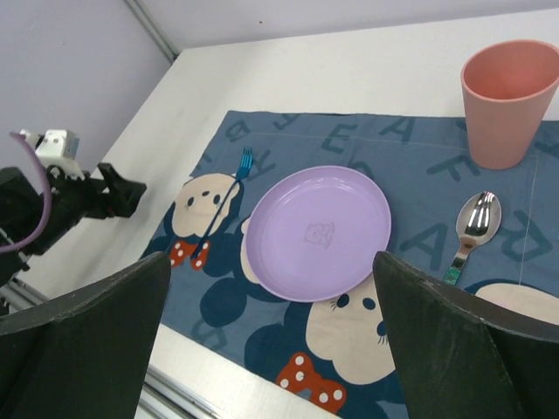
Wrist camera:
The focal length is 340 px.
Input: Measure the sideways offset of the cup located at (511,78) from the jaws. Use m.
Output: 0.261 right
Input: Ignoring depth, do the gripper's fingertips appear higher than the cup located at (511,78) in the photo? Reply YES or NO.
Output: NO.
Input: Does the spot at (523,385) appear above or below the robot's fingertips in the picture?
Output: Below.
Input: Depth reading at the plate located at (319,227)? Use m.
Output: 0.470
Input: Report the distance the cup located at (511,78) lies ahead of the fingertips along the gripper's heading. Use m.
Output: 0.272
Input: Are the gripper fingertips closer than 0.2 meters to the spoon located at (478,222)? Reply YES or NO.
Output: NO.
